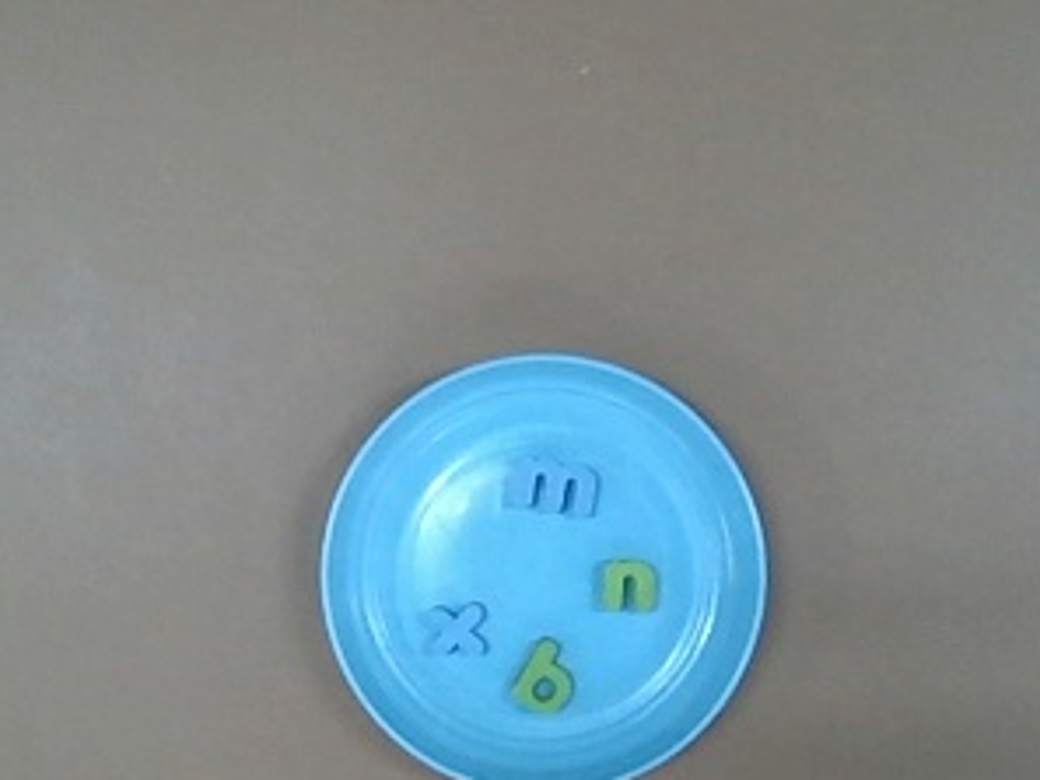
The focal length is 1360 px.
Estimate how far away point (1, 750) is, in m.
0.64
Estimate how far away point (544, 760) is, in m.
0.62
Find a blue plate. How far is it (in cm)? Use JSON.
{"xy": [548, 575], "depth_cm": 63.1}
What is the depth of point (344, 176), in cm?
63.4
